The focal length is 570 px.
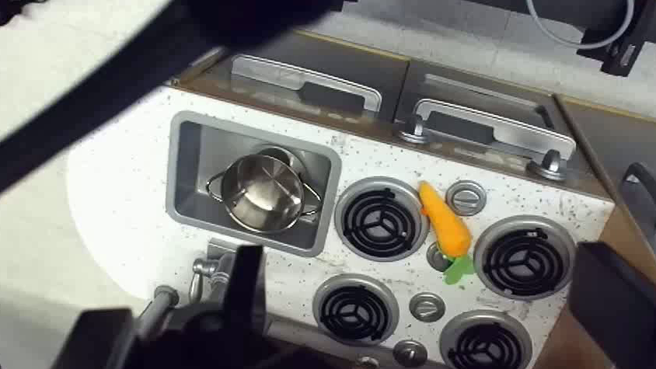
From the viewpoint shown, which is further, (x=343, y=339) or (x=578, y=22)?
(x=343, y=339)

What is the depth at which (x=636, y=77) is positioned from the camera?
1166 mm

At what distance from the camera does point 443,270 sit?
812mm

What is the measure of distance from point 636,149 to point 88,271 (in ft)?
5.040

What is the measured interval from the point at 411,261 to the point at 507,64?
595 mm

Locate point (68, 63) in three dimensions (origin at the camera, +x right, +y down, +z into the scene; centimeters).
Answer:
(-61.1, -28.6, 135.4)

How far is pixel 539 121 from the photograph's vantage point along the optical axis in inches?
38.72

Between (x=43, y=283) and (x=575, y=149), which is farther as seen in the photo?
(x=43, y=283)

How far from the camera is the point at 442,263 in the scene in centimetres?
80.7

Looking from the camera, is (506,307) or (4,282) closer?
(506,307)

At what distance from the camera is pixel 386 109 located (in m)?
0.862

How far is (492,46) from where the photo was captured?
1207 millimetres

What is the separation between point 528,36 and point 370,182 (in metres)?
0.616

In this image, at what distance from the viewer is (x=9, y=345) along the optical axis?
2005 millimetres

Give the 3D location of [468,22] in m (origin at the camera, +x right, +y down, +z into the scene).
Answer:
(0.292, -0.338, 1.197)

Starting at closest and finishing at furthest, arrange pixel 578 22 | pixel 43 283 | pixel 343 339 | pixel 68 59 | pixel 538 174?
1. pixel 578 22
2. pixel 538 174
3. pixel 343 339
4. pixel 68 59
5. pixel 43 283

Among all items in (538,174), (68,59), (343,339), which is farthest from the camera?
(68,59)

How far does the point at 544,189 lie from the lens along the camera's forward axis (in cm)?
72.6

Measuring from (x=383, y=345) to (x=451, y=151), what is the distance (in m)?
0.338

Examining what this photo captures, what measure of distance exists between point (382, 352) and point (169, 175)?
433 millimetres

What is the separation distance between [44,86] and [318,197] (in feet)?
3.058

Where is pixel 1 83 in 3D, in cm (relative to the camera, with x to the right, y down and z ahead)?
(-80.7, -25.0, 142.1)

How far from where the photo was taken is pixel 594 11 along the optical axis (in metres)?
0.513
